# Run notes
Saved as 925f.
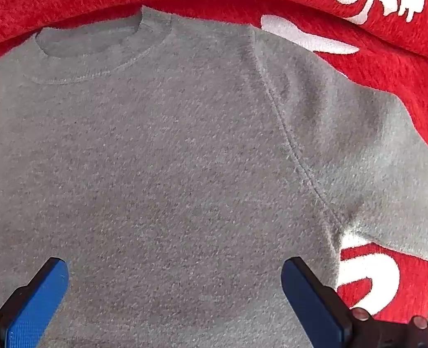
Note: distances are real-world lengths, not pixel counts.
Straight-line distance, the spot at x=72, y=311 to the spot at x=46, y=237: 60mm.
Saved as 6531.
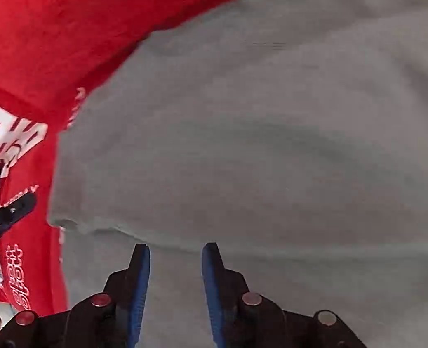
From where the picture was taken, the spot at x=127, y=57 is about 287mm away.
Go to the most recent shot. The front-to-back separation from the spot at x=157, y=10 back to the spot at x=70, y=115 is 174mm.
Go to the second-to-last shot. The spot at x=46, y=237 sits 157mm from the camera.
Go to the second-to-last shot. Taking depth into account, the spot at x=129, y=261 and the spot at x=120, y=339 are 60mm apart.
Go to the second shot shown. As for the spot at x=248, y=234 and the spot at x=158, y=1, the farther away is the spot at x=158, y=1.
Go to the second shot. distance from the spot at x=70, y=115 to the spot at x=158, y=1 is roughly 284mm
